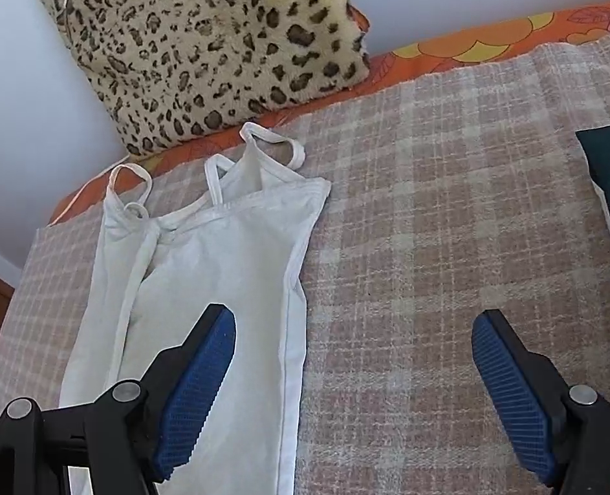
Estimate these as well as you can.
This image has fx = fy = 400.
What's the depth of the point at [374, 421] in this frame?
0.176 metres or so.
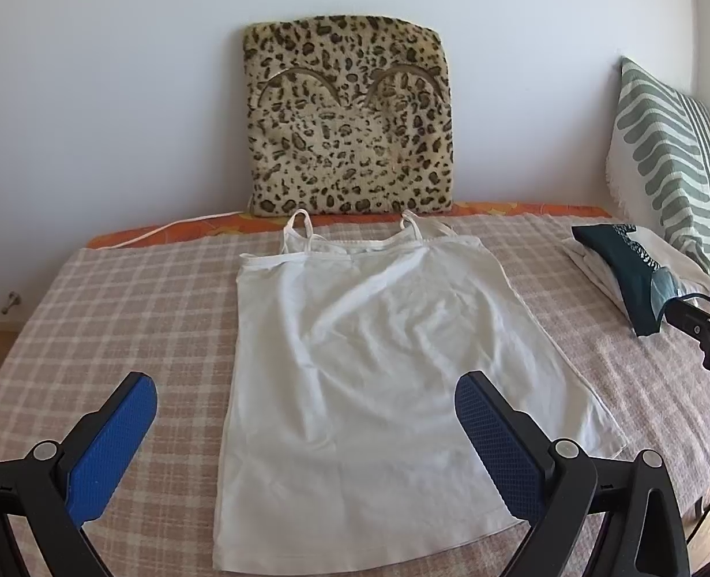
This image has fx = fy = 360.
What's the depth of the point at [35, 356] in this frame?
0.284 metres or so.
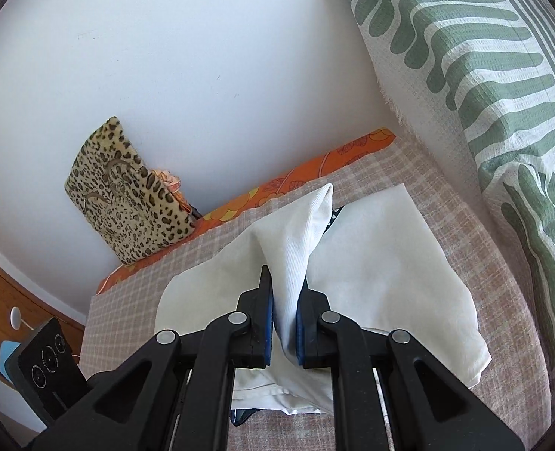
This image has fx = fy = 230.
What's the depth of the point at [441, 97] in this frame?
0.240 metres or so.
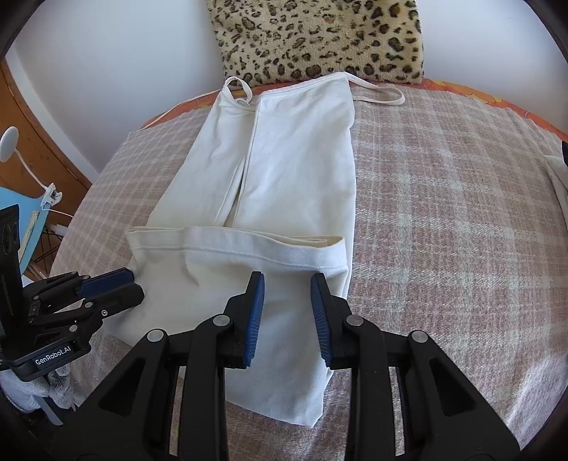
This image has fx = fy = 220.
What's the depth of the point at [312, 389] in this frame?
0.096 metres or so.
